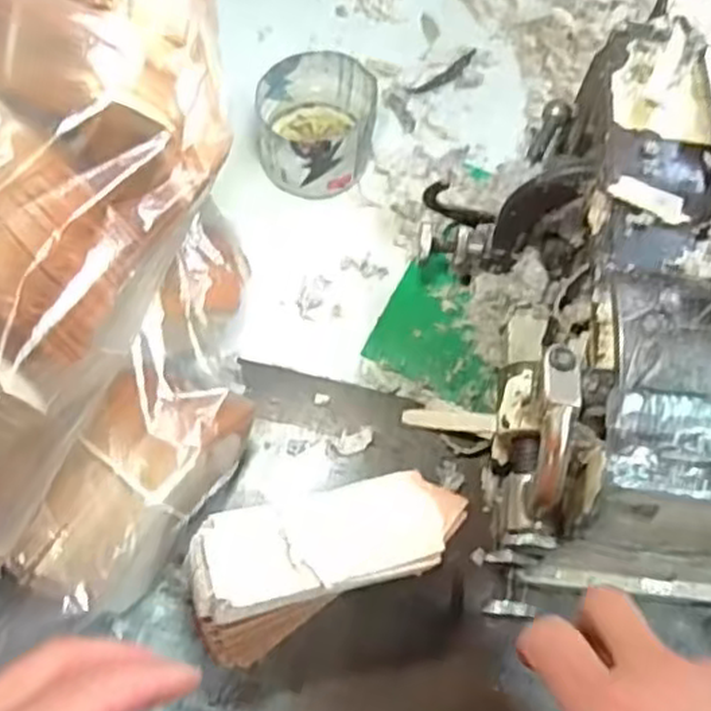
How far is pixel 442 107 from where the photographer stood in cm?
50.9

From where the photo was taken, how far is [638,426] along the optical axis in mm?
288

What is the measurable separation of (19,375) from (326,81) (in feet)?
0.939

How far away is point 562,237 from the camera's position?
412mm

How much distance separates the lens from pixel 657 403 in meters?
0.287

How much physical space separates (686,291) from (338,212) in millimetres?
226

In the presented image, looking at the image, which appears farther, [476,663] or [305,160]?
[305,160]

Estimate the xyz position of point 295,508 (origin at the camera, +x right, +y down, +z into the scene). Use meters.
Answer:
(-0.026, 0.066, 0.335)

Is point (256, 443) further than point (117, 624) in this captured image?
Yes

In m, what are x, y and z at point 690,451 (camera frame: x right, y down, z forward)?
(0.123, 0.035, 0.289)

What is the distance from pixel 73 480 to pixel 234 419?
0.251 feet

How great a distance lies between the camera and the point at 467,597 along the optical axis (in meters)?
0.388

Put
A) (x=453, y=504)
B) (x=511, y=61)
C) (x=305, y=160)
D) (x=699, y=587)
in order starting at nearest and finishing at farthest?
(x=453, y=504) → (x=699, y=587) → (x=305, y=160) → (x=511, y=61)

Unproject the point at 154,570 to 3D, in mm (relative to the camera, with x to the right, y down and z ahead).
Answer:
(-96, 103, 370)

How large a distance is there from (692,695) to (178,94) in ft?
0.893

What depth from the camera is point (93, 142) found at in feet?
0.901

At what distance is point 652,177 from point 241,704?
294 millimetres

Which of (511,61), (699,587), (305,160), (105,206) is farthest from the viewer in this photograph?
(511,61)

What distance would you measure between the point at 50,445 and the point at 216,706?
149 mm

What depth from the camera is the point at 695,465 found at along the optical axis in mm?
290

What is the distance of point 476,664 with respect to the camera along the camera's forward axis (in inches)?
14.89

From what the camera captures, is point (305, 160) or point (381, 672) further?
point (305, 160)

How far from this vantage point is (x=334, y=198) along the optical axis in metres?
0.473
